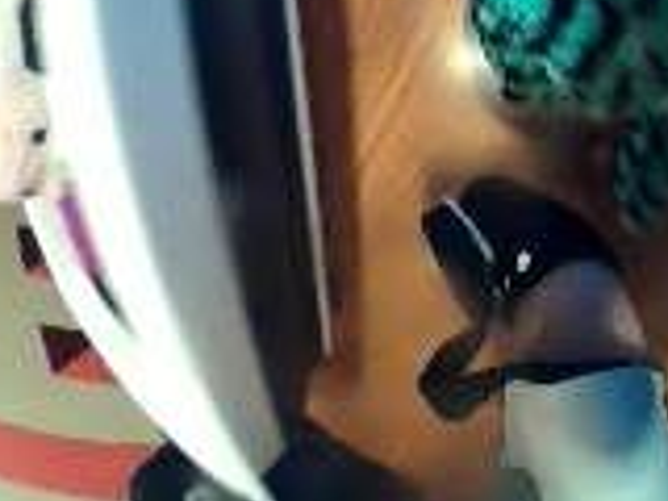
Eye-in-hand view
The depth at the spot at pixel (98, 331) is 292 mm.
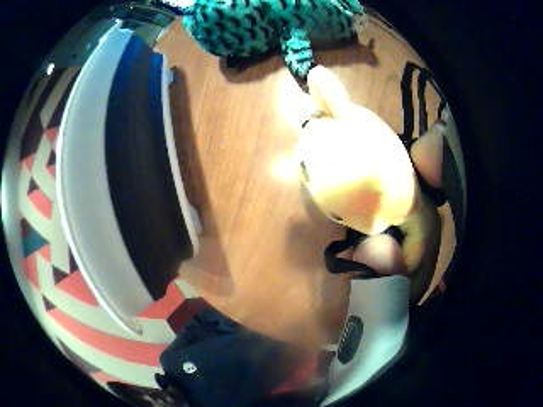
The depth at the spot at pixel (258, 195) is 115 mm.
